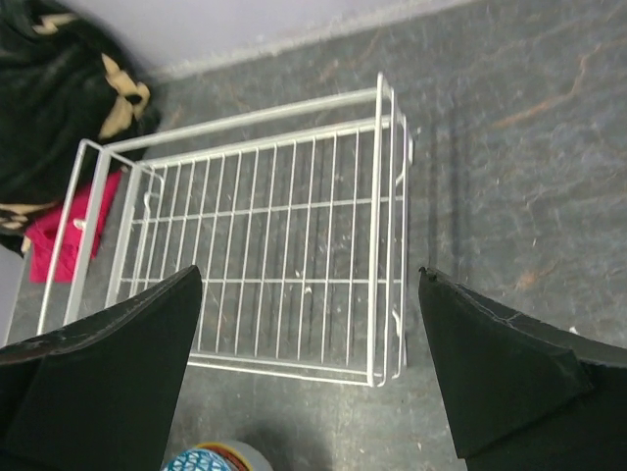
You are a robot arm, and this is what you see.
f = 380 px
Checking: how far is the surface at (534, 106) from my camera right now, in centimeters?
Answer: It's about 40cm away.
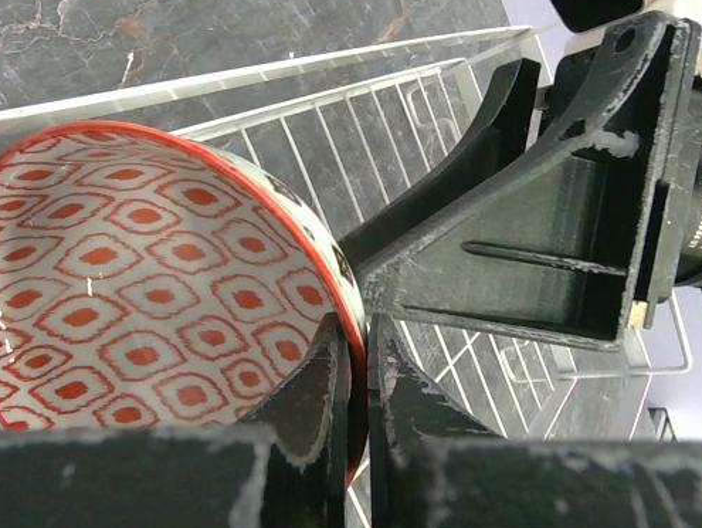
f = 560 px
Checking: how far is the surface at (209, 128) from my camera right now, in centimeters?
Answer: It's about 29cm away.
